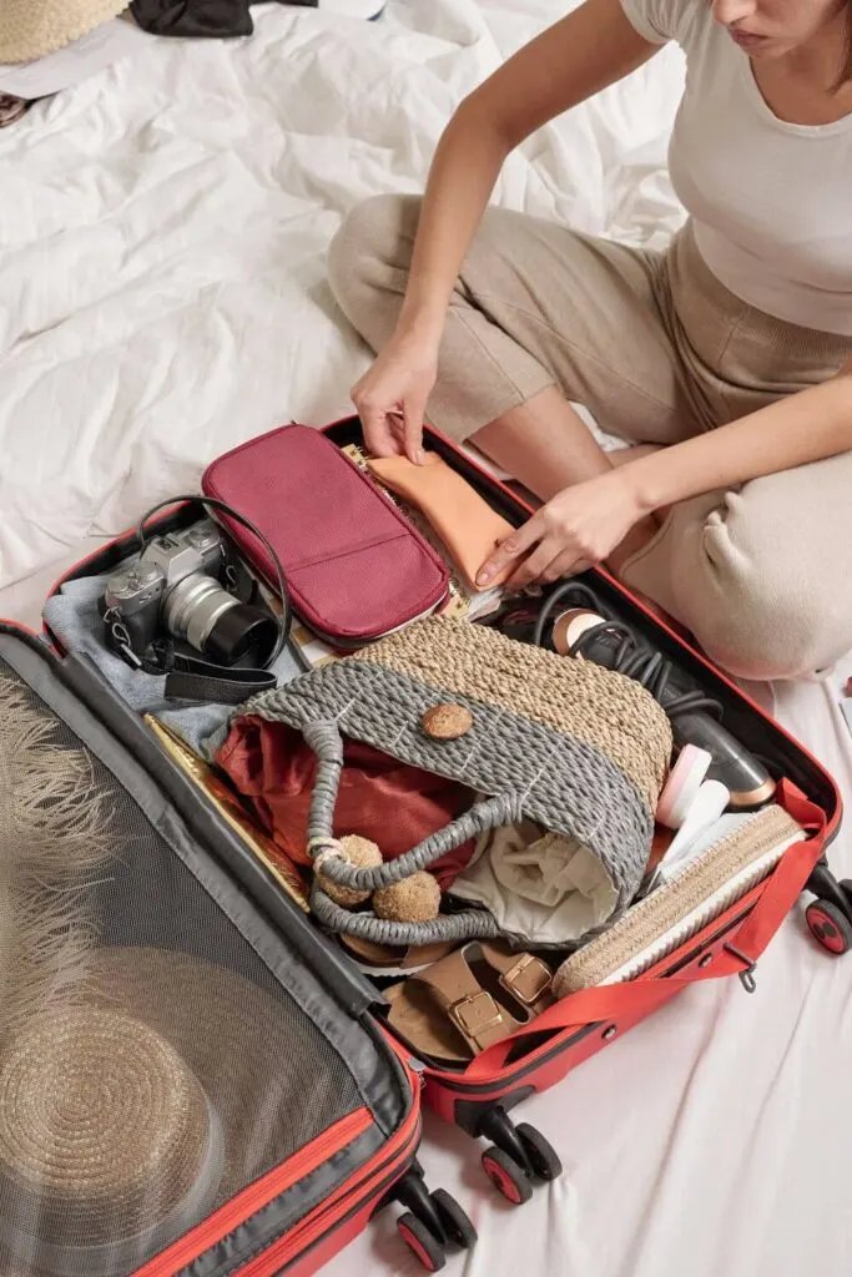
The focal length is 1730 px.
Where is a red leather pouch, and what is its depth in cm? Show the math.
Pixel: (327, 535)
Edges: (235, 448), (414, 620)
Size in the image = √((414 - 235)² + (620 - 448)²) = 248 px
True size ≈ 19.2 cm
Distance = focal length × true size / size in the image = 1730 × 19.2 / 248 = 133.9 cm
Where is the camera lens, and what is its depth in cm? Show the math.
Pixel: (217, 621)
Edges: (167, 595), (271, 650)
Size in the image = √((271 - 167)² + (650 - 595)²) = 118 px
True size ≈ 8.7 cm
Distance = focal length × true size / size in the image = 1730 × 8.7 / 118 = 127.6 cm
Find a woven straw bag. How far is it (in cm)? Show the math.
Pixel: (483, 747)
Edges: (237, 712), (668, 762)
Size in the image = √((668 - 237)² + (762 - 712)²) = 434 px
True size ≈ 29.8 cm
Distance = focal length × true size / size in the image = 1730 × 29.8 / 434 = 118.8 cm
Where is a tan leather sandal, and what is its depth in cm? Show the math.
Pixel: (469, 1002)
Edges: (392, 1029), (549, 970)
Size in the image = √((549 - 392)² + (1029 - 970)²) = 168 px
True size ≈ 11.5 cm
Distance = focal length × true size / size in the image = 1730 × 11.5 / 168 = 118.4 cm
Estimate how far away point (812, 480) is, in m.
1.35
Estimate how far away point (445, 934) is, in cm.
116.6
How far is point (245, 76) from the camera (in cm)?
175.3
